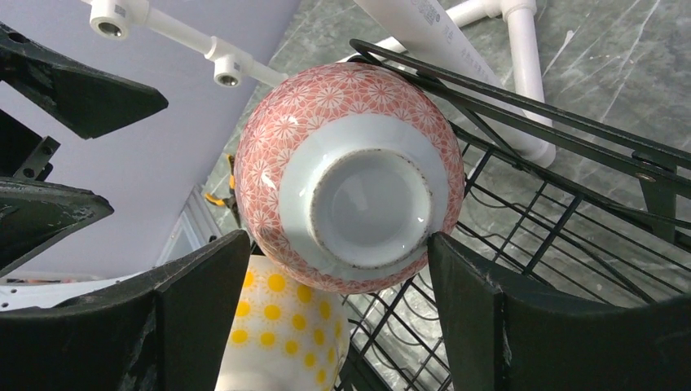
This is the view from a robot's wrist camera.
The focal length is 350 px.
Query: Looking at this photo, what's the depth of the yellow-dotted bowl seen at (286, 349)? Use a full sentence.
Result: In camera coordinates, the yellow-dotted bowl seen at (286, 349) has a depth of 163 mm.
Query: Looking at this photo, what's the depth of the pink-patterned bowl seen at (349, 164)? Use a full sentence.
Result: In camera coordinates, the pink-patterned bowl seen at (349, 164) has a depth of 126 mm.
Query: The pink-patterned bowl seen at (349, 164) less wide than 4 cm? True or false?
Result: False.
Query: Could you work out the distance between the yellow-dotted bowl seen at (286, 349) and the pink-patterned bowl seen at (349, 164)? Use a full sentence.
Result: The distance separating the yellow-dotted bowl seen at (286, 349) and the pink-patterned bowl seen at (349, 164) is roughly 95 mm.
